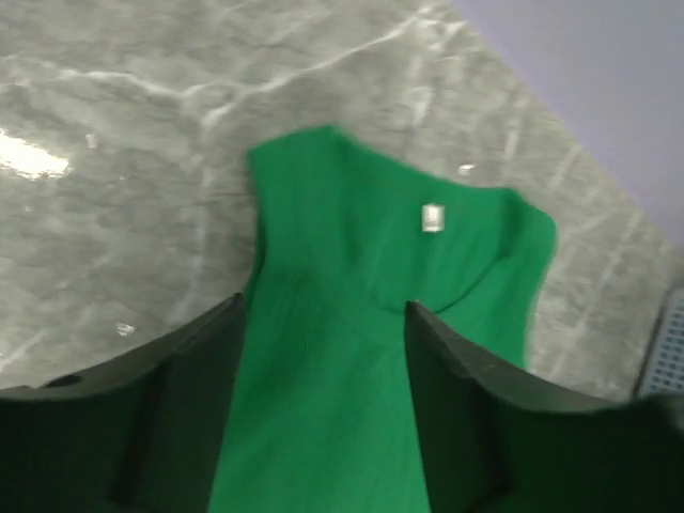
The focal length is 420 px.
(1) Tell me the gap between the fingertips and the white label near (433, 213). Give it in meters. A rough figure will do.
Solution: 0.18
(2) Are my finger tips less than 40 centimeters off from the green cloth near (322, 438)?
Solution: yes
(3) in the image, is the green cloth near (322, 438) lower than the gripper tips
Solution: yes
